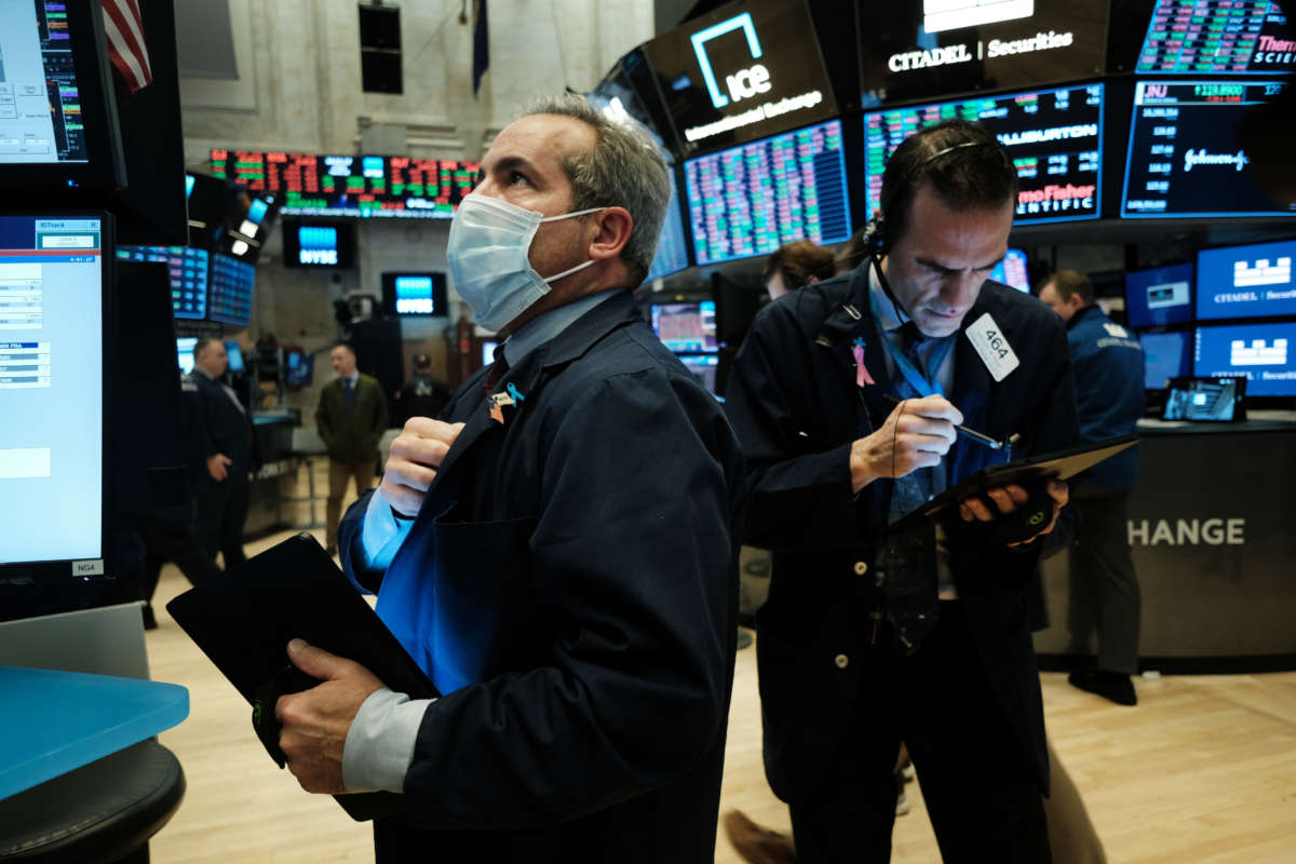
Tell me how wide the white face mask seen at [498, 258] is. Use cm. Number only.
=> 15.8
How long is the gray shirt cuff seen at [381, 741], as best you can tell (cm)? Number only.
=> 8.9
Please give distance of the trading floor jacket seen at [842, 528] from the gray shirt cuff seen at [381, 741]. Use cm. Number only.
=> 68.5
Taking depth into account, what's the distance between the black clipboard seen at [285, 615] and the white face mask seen at [498, 258] (cm)? Number only.
=> 43.9
Wider than 3 cm? I mean the gray shirt cuff seen at [381, 741]. (Y/N)
=> Y
Could you figure out which of the white face mask seen at [498, 258] and the gray shirt cuff seen at [381, 741] is farther away?
=> white face mask
